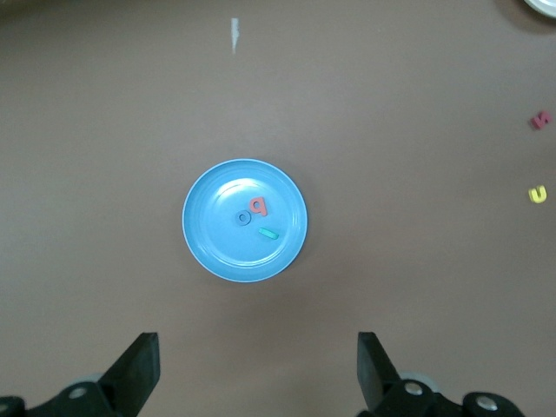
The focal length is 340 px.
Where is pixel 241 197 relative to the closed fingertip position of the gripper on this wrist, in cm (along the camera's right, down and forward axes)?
(-5.2, -8.6, 38.2)

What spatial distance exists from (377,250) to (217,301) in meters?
0.282

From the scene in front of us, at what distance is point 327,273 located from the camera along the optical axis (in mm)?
566

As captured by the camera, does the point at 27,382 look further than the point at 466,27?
Yes

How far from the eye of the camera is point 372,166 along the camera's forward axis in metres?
0.551

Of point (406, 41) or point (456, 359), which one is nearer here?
point (406, 41)

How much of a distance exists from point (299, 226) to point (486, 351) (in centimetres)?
40.0

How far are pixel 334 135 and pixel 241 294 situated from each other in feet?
0.995

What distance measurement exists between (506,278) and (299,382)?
401mm

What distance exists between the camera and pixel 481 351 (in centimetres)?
58.4

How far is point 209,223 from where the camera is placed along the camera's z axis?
21.54 inches

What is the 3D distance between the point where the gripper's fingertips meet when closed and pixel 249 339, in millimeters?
439

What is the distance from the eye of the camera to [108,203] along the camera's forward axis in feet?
1.794

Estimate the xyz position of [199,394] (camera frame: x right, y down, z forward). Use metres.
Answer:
(-0.141, 0.317, 0.580)

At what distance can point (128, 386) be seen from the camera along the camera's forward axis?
4.72 inches

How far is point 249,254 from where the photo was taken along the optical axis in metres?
0.552

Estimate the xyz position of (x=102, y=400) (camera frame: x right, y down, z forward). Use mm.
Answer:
(-54, 57, 100)

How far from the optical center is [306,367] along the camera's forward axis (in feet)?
1.901

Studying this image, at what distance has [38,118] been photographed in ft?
1.745

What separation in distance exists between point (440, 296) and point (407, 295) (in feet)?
0.185

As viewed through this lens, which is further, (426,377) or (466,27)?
(426,377)

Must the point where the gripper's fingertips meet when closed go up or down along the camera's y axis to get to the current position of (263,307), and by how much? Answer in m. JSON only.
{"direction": "down", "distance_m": 0.099}

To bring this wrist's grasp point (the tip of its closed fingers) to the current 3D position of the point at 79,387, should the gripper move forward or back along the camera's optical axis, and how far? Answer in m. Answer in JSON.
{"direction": "back", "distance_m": 0.059}

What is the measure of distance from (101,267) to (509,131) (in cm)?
71.4

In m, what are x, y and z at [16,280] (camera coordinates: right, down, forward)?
(-0.440, 0.113, 0.555)
